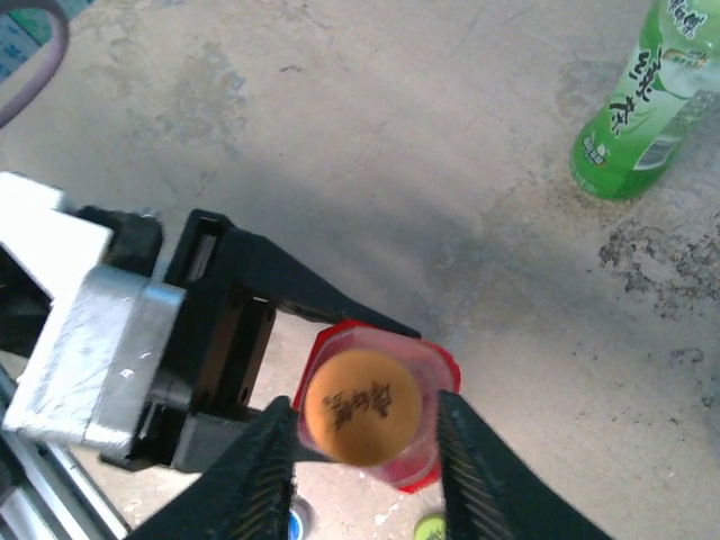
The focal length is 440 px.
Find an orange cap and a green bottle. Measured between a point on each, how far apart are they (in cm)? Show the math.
Orange cap: at (362, 407), depth ~ 10.8 cm
Green bottle: at (641, 101), depth ~ 25.3 cm
Gap across the image ~ 20.9 cm
Depth gap = 25.3 - 10.8 = 14.5 cm
Distance = sqrt(gap across the image**2 + depth gap**2) = sqrt(20.9**2 + 14.5**2) = 25.4 cm
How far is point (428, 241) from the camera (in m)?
0.36
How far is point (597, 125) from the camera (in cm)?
30.6
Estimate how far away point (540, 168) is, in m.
0.36
